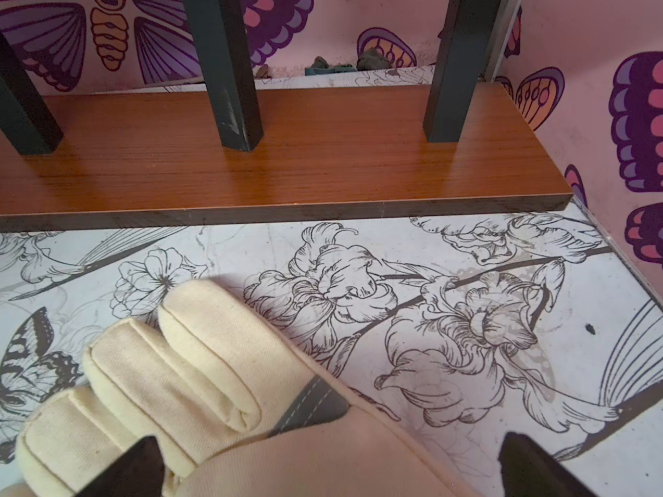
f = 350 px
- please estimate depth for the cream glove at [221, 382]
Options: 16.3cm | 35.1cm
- 16.3cm
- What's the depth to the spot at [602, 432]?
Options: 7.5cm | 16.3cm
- 16.3cm
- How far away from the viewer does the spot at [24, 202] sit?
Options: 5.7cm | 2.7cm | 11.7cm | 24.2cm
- 24.2cm
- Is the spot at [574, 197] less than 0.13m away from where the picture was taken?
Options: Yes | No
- No
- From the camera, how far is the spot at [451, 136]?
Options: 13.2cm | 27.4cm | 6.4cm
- 27.4cm
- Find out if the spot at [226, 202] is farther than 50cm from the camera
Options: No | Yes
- No
